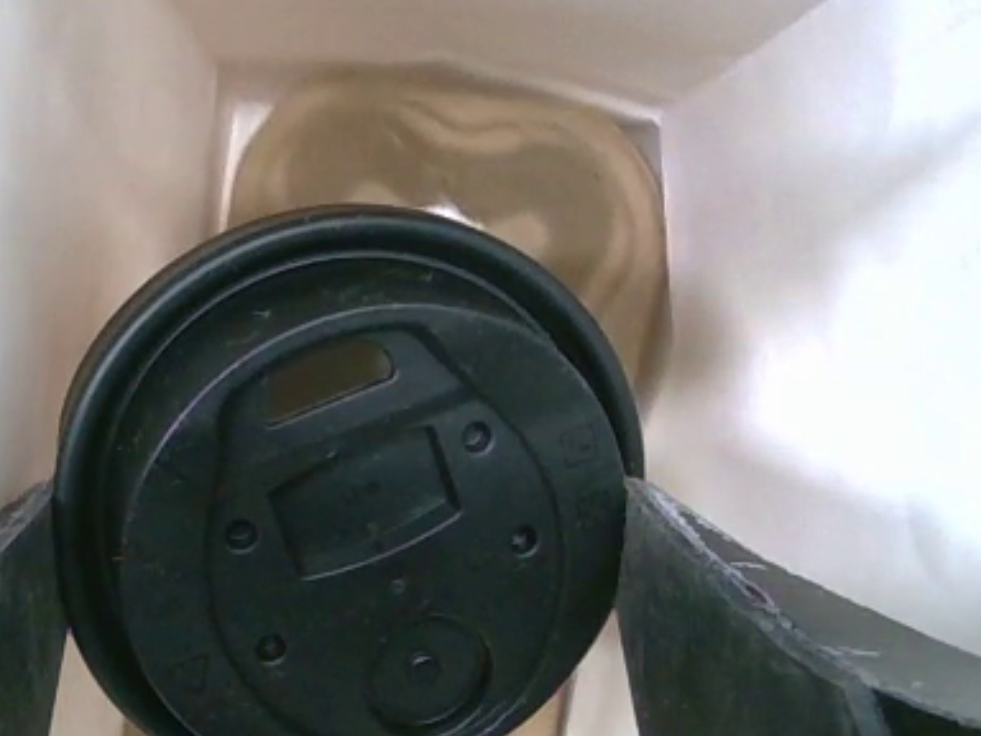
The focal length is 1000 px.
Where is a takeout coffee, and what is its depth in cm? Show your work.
Location: (348, 497)
Edge pixels: (54, 498), (622, 498)
Apparent size = 622 - 54 = 568 px
Physical size ≈ 7.9 cm
Depth = focal length * physical size / apparent size = 1000 * 7.9 / 568 = 13.9 cm
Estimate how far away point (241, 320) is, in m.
0.131
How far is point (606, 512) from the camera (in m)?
0.142
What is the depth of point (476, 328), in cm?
12.9
